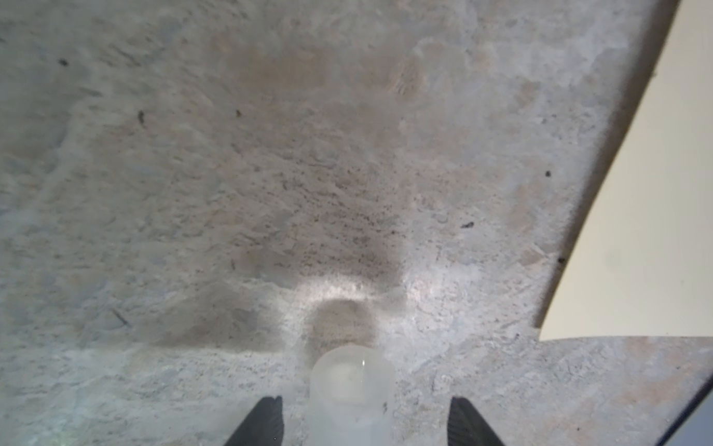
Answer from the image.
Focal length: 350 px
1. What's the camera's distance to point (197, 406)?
Somewhere near 0.113 metres.
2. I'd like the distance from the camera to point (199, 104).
Around 0.080 metres.
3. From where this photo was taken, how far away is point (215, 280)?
It's about 0.097 metres away.
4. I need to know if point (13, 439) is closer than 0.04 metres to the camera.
No.
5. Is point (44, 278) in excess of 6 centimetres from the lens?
Yes.
